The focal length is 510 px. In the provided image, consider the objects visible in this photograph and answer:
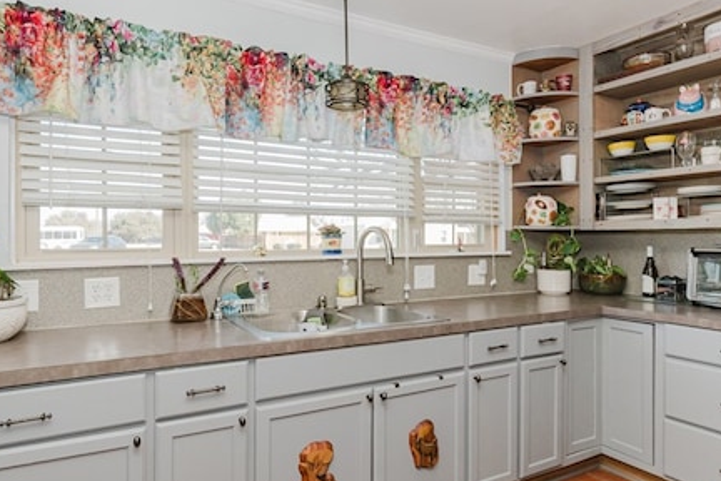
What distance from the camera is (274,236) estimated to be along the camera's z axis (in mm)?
2598

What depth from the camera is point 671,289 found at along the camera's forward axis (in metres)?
2.87

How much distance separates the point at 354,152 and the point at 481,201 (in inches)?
37.7

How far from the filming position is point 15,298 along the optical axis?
1.85 m

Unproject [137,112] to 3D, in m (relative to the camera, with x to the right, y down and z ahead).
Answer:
(-0.92, -0.53, 2.12)

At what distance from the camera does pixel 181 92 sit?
2206mm

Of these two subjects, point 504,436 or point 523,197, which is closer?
point 504,436

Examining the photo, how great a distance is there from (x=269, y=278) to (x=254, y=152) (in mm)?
609

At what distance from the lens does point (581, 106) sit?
3182mm

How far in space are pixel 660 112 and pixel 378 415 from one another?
229 cm

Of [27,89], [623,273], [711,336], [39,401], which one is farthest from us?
[623,273]

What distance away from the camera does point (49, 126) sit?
2.04m

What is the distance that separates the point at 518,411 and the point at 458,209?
1246 mm

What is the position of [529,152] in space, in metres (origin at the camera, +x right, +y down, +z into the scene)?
(1.12, -0.58, 3.42)

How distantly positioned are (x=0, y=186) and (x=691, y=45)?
3388mm

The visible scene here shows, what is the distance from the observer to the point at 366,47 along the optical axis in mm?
2774

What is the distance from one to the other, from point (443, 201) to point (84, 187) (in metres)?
1.91

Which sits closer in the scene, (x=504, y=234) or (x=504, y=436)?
(x=504, y=436)

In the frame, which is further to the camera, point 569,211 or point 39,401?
point 569,211

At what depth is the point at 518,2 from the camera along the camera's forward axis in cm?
260

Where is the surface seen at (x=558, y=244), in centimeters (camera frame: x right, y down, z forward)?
(127, 3, 332)

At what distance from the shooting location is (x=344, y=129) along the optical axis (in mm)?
2671

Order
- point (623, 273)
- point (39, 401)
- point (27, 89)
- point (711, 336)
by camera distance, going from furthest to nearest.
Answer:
point (623, 273), point (711, 336), point (27, 89), point (39, 401)
